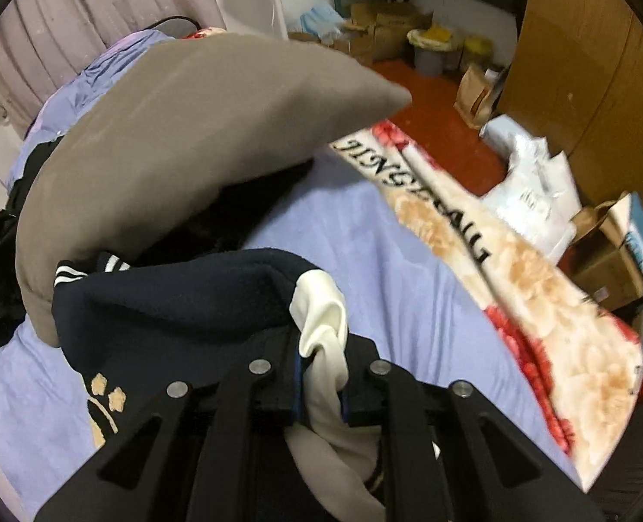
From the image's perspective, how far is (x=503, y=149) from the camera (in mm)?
767

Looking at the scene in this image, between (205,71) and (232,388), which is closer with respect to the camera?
(232,388)

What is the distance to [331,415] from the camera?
79 mm

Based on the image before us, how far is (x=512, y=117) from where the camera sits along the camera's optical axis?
0.774 meters

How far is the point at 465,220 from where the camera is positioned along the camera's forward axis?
0.917 feet

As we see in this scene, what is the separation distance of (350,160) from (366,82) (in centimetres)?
15.4

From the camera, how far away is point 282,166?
0.676 ft

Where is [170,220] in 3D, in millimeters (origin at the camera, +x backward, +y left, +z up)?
(-182, 118, 31)

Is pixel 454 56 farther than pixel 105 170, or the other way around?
pixel 454 56

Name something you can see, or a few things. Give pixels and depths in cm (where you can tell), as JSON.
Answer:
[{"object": "floral blanket", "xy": [515, 279], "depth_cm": 23.6}, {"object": "wooden wardrobe", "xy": [589, 63]}, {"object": "lavender bedsheet", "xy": [364, 244], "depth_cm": 20.7}, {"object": "grey-brown pillow", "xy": [182, 136], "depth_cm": 15.9}]

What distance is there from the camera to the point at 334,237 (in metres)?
0.212

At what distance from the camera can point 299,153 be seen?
0.675ft

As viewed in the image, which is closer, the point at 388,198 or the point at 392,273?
the point at 392,273

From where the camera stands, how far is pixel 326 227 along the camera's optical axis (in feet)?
0.711

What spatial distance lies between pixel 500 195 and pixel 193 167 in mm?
890

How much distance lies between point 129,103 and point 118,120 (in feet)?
0.069

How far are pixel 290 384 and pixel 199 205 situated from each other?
163 millimetres

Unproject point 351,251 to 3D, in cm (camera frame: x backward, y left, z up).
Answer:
(-20.4, -2.3, 0.7)
